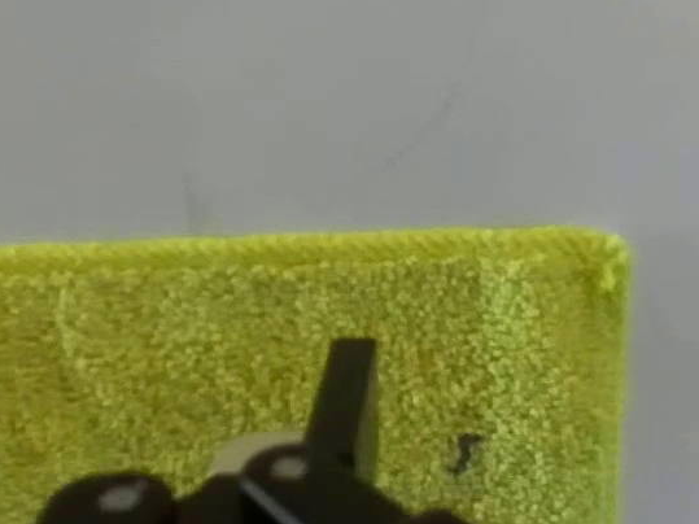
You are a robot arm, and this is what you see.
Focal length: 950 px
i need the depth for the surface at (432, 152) Around 181 millimeters.
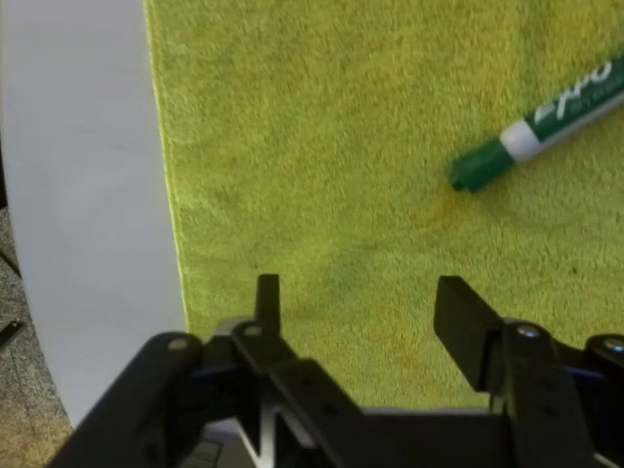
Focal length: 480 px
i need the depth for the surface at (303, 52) Around 223 millimeters.
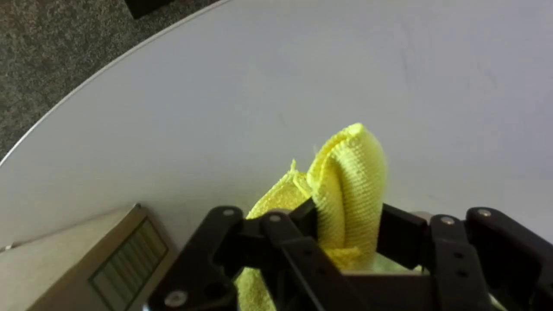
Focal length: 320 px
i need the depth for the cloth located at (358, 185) Around 136 millimeters.
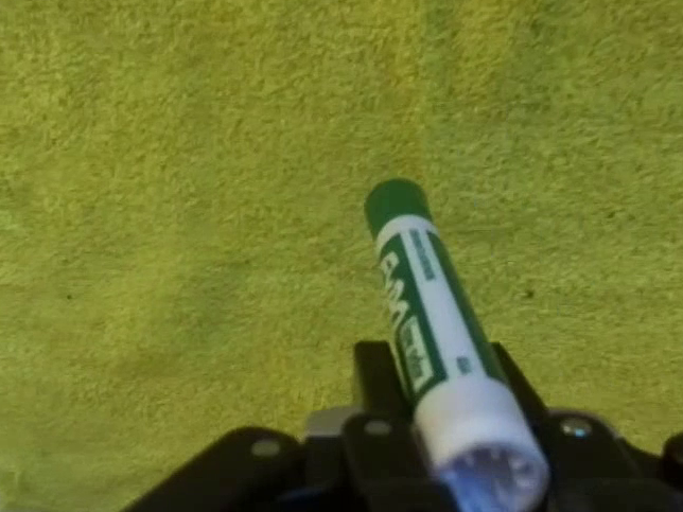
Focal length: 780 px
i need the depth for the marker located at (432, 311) Around 156 millimeters.
